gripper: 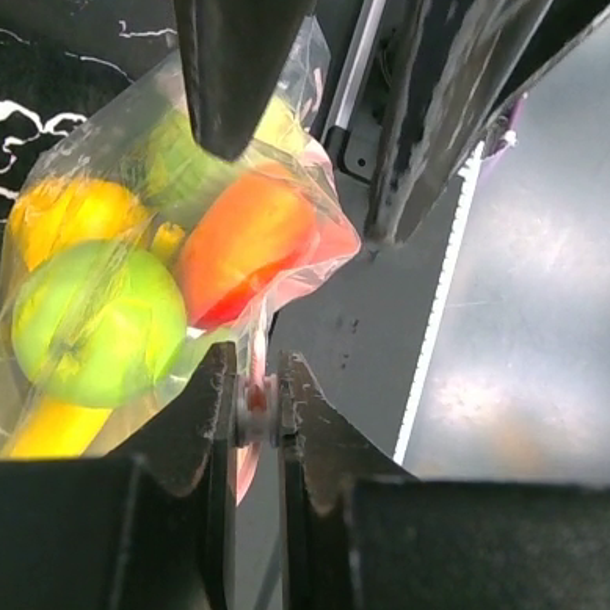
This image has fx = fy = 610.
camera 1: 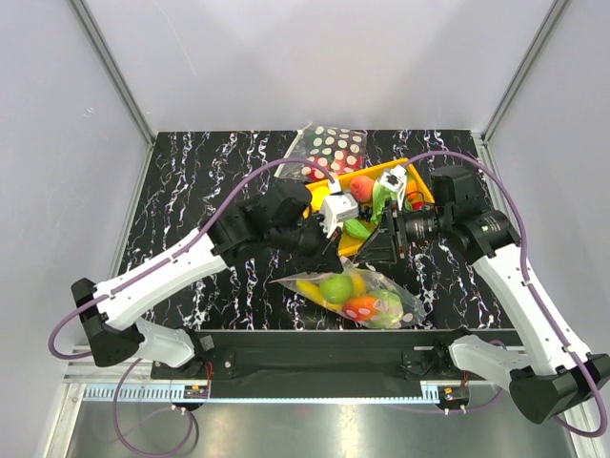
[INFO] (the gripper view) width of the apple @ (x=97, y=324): 78 mm.
